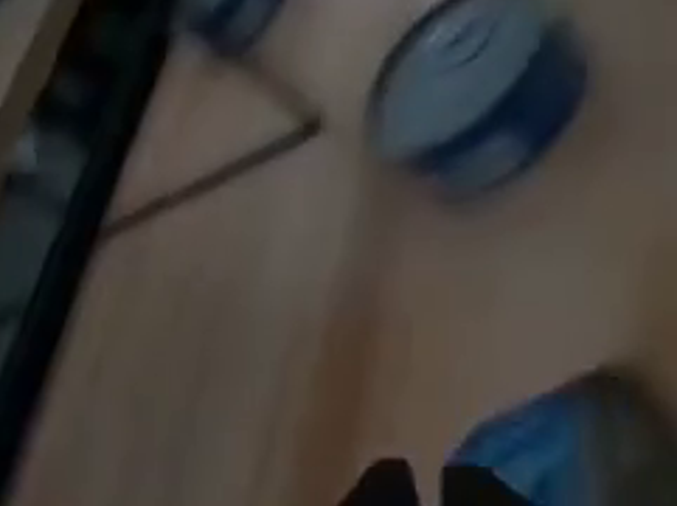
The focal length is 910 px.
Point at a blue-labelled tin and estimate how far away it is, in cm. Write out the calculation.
Position in the image: (476, 99)
Endpoints: (404, 164), (555, 13)
Span in the image = √((555 - 404)² + (164 - 13)²) = 214 px
True span ≈ 7.7 cm
Distance from the camera = focal length · true span / span in the image = 910 · 7.7 / 214 = 32.7 cm
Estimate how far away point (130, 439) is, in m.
0.449
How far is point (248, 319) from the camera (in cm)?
42.9
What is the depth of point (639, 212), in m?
0.299
